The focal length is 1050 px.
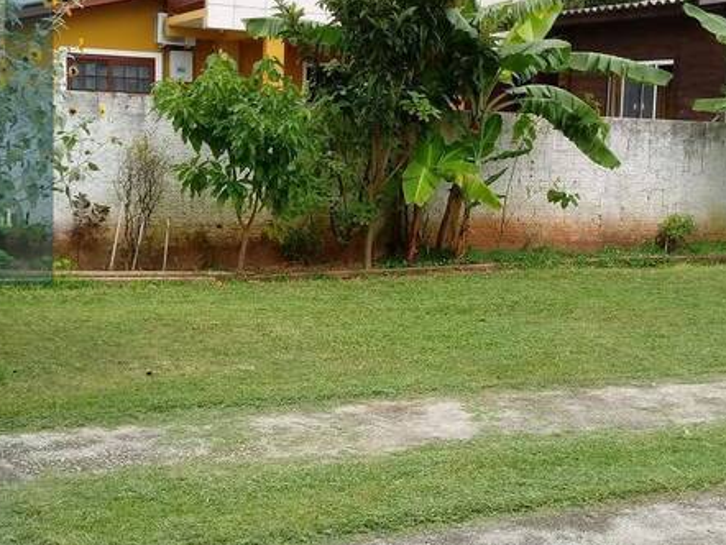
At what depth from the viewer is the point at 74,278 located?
33.2 feet

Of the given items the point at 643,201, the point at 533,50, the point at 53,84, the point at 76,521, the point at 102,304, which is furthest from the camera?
the point at 643,201

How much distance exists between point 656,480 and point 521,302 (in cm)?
492

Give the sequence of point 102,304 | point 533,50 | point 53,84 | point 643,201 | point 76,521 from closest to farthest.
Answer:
1. point 76,521
2. point 53,84
3. point 102,304
4. point 533,50
5. point 643,201

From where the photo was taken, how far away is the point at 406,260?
38.7 ft

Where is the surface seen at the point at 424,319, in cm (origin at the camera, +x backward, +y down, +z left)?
(-906, 40, -53)

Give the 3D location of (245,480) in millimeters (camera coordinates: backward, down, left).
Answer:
(-4925, 963, 542)

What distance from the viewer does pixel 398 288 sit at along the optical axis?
10.5 m

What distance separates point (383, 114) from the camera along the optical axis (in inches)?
425

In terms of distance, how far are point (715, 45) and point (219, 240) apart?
28.3 feet

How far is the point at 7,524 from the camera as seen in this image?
437 centimetres

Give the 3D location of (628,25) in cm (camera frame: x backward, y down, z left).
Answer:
(-1729, -413, -443)

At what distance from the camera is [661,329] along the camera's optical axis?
8.91 m

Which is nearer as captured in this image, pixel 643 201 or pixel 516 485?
pixel 516 485

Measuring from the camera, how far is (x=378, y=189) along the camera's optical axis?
11322 mm

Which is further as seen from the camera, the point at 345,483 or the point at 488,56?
the point at 488,56

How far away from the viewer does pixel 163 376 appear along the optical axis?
6859mm

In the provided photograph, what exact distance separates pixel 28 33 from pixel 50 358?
84.6 inches

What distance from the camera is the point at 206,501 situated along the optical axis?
183 inches

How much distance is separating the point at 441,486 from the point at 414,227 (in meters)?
6.89

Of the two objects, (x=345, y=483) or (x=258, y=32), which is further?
(x=258, y=32)

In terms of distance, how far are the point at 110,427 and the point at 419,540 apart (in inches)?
84.8

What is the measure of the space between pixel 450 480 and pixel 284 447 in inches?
38.0
